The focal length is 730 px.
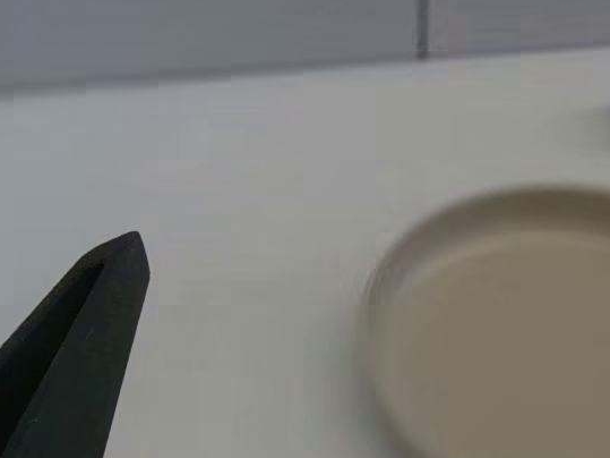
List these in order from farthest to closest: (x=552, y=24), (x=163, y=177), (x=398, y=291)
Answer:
(x=552, y=24)
(x=163, y=177)
(x=398, y=291)

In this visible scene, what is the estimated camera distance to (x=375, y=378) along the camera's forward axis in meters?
0.324

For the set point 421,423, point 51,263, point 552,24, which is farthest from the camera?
point 552,24

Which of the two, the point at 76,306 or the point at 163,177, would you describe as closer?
the point at 76,306

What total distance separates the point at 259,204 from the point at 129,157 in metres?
0.117

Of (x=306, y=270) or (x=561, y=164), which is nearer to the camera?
(x=306, y=270)

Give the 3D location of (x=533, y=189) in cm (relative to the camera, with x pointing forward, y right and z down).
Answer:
(40.4, 13.0, -2.2)

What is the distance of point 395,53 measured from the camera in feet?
1.986

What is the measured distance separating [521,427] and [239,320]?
0.526 feet

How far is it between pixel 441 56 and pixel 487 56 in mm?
38

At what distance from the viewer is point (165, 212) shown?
0.482 metres

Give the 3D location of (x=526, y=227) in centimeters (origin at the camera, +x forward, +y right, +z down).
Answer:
(40.8, 12.7, -0.1)

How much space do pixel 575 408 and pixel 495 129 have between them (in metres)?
0.249

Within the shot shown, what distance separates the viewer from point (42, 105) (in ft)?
2.005

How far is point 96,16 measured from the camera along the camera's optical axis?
0.585 meters

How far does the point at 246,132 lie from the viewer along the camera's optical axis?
54.8cm

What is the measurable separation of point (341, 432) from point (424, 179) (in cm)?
20.3

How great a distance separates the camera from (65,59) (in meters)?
0.608

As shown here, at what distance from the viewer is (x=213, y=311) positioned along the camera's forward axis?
40.7 cm

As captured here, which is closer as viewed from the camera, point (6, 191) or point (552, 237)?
point (552, 237)

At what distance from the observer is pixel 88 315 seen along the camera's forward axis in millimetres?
98

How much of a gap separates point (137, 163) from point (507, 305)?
0.929 ft

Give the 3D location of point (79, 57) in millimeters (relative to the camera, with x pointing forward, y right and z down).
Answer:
(606, -173, -133)
